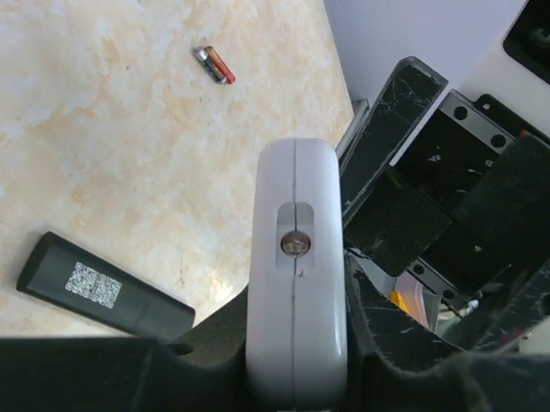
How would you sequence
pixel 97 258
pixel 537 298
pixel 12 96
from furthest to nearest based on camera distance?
pixel 97 258
pixel 12 96
pixel 537 298

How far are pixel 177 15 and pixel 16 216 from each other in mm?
226

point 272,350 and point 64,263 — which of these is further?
point 64,263

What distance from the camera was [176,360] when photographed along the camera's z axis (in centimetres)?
4.2

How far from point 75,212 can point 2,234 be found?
0.163 feet

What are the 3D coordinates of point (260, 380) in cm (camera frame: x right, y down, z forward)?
(-0.2, 2.9, 7.4)

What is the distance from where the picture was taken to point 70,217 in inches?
12.20

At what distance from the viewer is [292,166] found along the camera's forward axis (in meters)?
0.086

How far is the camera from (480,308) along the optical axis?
18.5 centimetres

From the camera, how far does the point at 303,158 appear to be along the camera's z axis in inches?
3.39

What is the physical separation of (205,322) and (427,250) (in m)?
0.156

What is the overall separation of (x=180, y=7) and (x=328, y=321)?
39.9 centimetres

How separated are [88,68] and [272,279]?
301mm

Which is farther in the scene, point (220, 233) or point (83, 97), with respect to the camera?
point (220, 233)

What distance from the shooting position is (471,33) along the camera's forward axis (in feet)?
2.166

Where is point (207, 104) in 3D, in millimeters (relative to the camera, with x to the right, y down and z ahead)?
(-65, -99, 434)

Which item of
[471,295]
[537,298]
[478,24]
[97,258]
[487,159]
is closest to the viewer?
[537,298]

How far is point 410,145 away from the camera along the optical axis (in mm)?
204

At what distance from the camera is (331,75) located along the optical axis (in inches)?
27.27

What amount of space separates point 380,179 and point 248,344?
148 mm

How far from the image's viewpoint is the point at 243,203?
48.3 centimetres

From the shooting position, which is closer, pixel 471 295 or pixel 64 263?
pixel 471 295

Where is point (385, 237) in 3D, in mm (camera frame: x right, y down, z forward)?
(56, 16, 219)
